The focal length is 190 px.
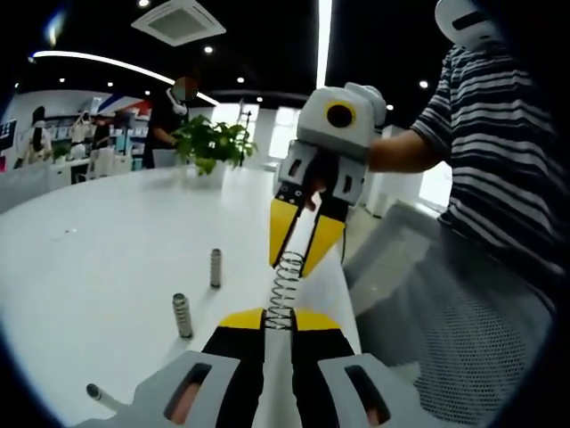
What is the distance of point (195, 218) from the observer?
442 mm

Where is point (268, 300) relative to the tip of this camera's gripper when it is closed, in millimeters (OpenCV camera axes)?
(-22, 47, 118)

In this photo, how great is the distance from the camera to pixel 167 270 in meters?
0.24

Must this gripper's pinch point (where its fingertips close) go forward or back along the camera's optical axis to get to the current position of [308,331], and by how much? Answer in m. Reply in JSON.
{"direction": "back", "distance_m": 0.039}

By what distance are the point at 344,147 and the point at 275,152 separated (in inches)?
179.33

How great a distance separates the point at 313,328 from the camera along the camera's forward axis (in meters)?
0.08

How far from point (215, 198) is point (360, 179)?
22.63 inches

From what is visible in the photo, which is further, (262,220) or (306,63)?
(306,63)

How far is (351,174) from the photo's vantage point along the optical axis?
168mm

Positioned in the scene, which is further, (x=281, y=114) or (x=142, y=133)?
(x=281, y=114)

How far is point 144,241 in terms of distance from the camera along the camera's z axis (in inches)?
11.44

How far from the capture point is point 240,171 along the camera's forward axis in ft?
5.01

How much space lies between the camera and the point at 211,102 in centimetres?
413.0

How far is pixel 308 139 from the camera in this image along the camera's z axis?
7.16 inches

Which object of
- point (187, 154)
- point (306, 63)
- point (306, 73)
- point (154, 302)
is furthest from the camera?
point (306, 73)

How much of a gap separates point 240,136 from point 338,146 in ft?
2.33

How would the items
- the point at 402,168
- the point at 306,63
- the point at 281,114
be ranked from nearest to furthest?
the point at 402,168 < the point at 306,63 < the point at 281,114

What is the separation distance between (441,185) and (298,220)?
3837 mm

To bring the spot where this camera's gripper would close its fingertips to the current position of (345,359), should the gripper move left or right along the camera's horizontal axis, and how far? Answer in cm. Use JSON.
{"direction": "right", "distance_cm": 2.0}

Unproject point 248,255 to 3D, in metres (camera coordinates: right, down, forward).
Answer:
(-0.060, 0.062, 0.333)

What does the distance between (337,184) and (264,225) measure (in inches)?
13.67

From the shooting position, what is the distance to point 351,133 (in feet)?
0.52

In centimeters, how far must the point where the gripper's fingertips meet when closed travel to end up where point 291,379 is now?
9.0

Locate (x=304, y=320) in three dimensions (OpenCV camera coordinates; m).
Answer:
(0.011, 0.050, 0.086)

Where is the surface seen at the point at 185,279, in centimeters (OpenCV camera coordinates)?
(-13.6, 8.2, 23.2)

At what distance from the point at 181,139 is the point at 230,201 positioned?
390mm

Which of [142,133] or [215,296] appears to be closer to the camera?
[215,296]
